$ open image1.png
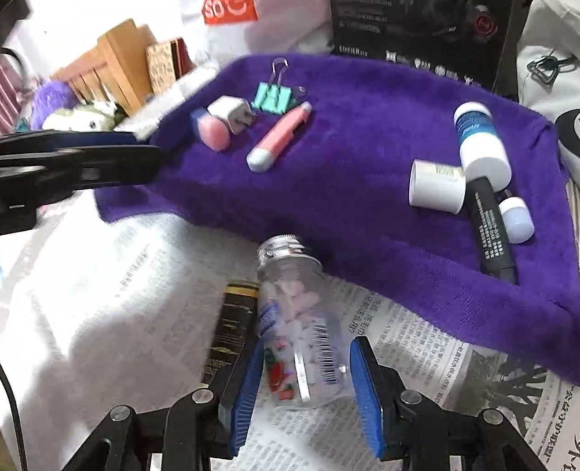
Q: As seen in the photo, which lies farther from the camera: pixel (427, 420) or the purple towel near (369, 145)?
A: the purple towel near (369, 145)
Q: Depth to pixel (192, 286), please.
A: 168 mm
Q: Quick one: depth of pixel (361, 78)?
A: 245 mm
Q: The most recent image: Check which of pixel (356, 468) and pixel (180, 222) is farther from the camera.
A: pixel (180, 222)
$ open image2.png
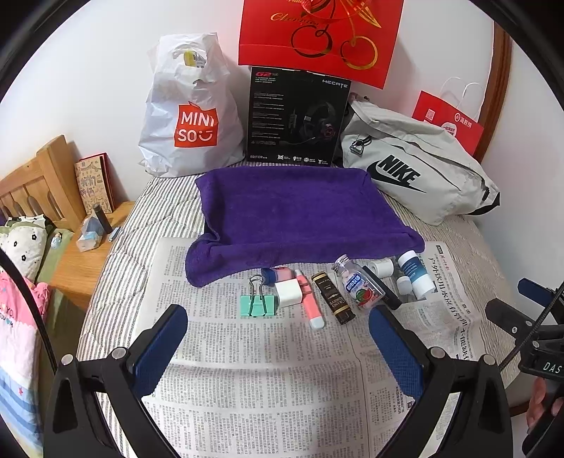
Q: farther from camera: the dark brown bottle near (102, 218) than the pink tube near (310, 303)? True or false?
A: true
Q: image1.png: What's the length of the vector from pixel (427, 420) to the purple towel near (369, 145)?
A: 193 mm
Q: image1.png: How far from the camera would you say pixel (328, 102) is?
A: 249 mm
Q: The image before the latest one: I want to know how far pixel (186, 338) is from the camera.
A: 149 mm
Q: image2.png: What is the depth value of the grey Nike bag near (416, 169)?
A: 376 mm
